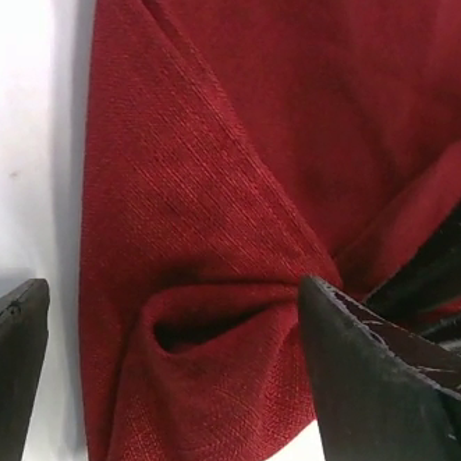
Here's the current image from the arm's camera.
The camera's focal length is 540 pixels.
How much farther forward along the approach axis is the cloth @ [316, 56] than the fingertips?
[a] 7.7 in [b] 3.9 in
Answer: b
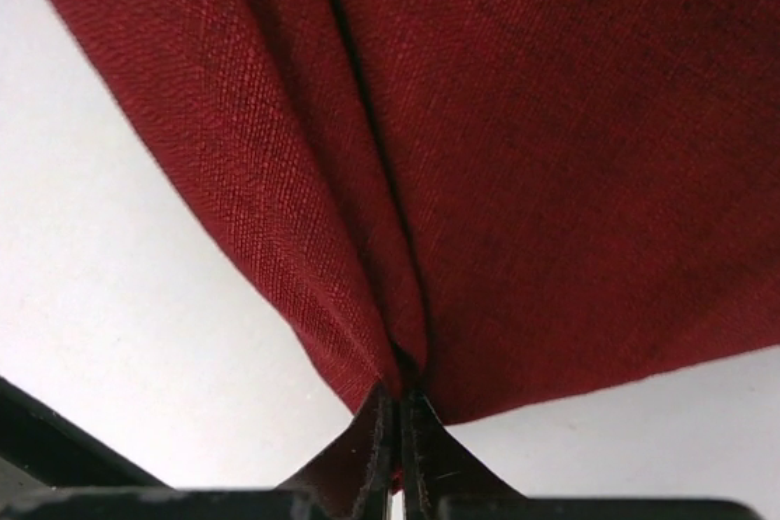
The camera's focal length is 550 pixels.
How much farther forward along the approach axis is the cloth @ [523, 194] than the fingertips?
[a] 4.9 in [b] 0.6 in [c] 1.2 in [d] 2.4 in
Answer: c
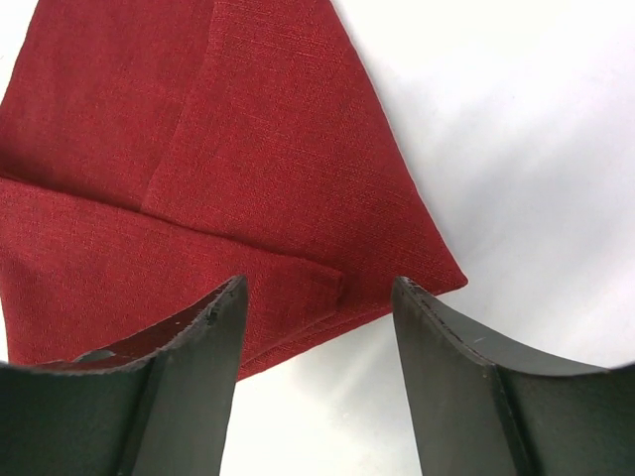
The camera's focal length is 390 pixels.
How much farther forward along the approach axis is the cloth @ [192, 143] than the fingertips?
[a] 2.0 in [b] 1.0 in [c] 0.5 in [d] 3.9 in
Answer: d
